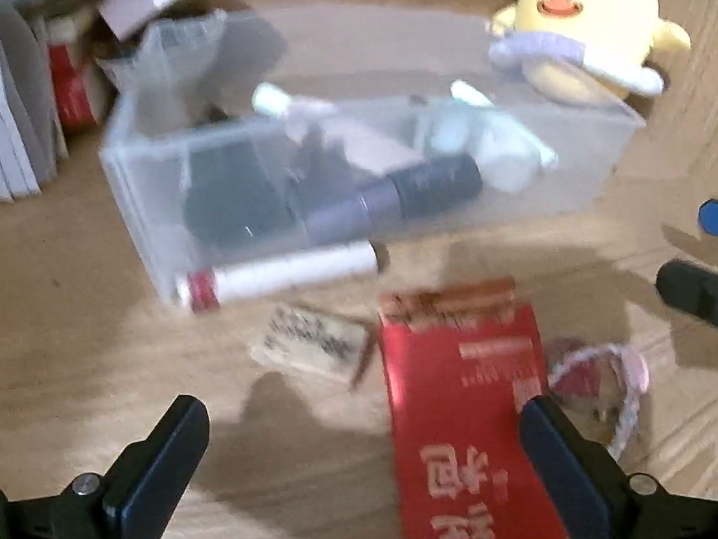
(1) If something is placed just left of the eraser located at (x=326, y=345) in the picture, is it on the side of the eraser that faces the red envelope?
Solution: No.
(2) Moving from the red envelope to the eraser, does the horizontal pixel coordinate increase?
Solution: No.
